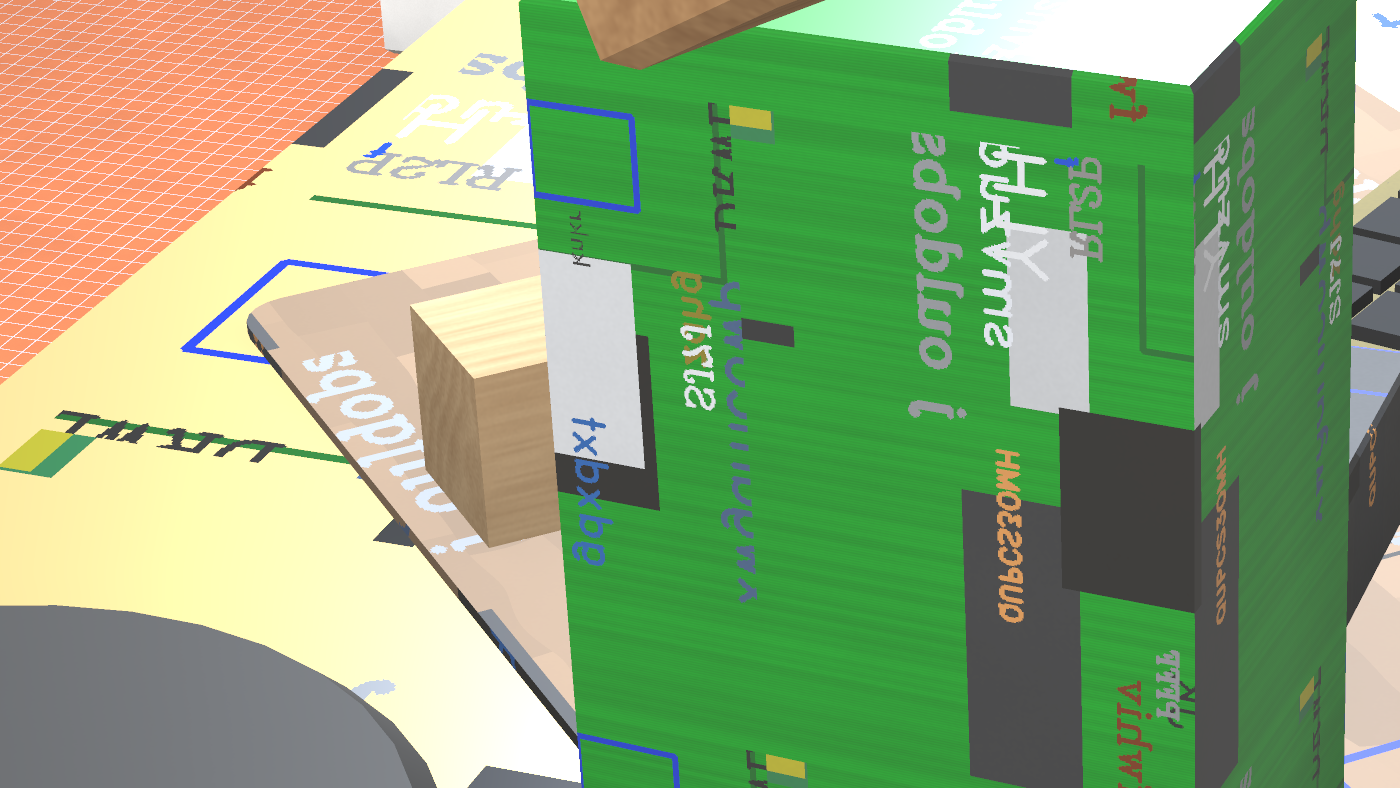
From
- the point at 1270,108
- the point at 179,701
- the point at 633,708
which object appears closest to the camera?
the point at 1270,108

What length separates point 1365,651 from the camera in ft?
2.321

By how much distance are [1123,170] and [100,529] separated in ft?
0.952

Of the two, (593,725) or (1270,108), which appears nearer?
(1270,108)

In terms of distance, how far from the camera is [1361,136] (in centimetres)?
89.7

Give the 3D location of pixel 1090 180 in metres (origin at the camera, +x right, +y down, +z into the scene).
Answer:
(0.051, -0.028, 0.546)

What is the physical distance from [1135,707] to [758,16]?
0.259 metres

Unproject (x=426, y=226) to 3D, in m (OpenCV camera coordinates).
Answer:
(-0.058, -0.035, 0.888)

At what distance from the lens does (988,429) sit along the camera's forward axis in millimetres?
571

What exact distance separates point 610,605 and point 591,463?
0.076ft

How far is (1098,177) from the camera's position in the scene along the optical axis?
0.546 metres

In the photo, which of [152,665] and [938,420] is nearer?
[938,420]

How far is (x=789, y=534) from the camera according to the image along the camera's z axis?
23.38 inches

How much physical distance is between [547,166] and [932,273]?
5.9cm

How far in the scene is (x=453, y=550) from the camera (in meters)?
0.756

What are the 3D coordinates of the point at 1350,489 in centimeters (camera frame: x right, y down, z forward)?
(10.8, 1.6, 70.2)

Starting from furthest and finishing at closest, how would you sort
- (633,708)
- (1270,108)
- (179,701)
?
(179,701), (633,708), (1270,108)

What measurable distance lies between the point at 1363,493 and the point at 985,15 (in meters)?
0.183

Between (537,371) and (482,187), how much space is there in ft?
0.542

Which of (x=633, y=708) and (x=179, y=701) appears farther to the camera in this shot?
(x=179, y=701)

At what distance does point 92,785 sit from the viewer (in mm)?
663

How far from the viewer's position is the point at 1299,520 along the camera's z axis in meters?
0.605

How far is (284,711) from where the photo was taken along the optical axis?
67.9cm
